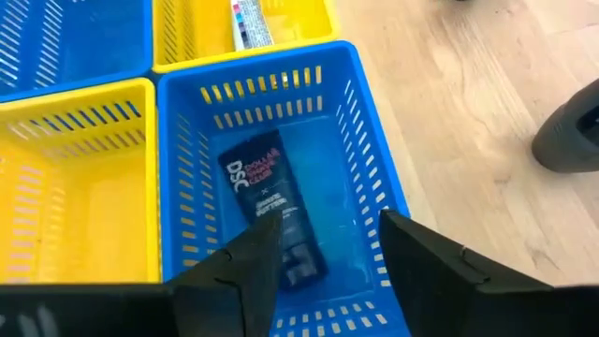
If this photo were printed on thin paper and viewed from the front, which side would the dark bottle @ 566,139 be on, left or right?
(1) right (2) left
1
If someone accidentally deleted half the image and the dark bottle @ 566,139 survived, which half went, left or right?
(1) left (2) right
1
